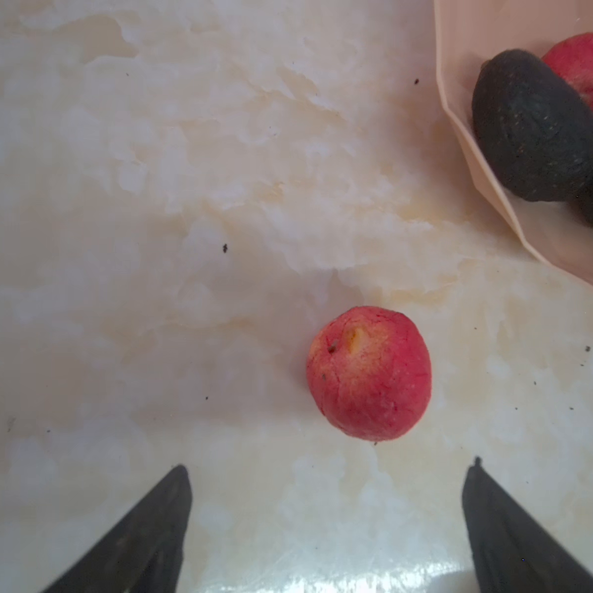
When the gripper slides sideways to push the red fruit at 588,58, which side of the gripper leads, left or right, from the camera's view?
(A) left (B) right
(B) right
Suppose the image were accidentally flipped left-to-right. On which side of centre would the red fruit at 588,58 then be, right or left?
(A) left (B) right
(A) left
